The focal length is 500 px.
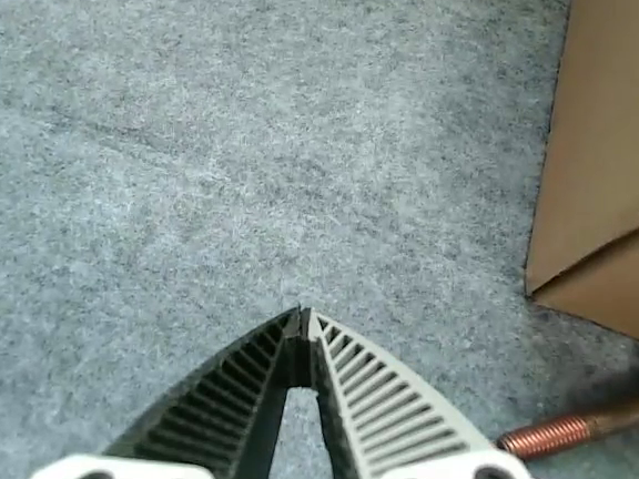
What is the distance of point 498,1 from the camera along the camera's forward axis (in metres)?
0.223

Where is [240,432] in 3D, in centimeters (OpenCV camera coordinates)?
(-1.4, 3.3, 8.6)

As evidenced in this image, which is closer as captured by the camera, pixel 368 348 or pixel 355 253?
pixel 368 348

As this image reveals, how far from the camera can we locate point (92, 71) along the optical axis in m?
0.188

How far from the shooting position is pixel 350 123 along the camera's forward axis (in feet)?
0.621

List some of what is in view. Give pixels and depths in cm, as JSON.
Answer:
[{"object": "bolt", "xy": [584, 428], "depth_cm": 14.5}]

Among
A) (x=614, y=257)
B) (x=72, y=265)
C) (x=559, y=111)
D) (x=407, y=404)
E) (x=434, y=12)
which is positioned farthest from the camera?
(x=434, y=12)

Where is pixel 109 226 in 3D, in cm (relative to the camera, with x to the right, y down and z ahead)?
(-6.8, -0.4, 16.4)

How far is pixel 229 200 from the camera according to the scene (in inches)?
6.80

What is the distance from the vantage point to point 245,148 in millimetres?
181

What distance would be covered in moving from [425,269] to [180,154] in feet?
0.310

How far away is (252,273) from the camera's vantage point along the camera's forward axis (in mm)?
163

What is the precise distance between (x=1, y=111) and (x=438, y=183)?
157mm

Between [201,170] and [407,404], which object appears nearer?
[407,404]

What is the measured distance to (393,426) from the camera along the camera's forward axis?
0.086 meters

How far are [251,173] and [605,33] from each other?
130 millimetres

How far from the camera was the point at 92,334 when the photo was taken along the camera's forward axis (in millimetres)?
150

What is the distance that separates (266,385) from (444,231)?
0.324 ft
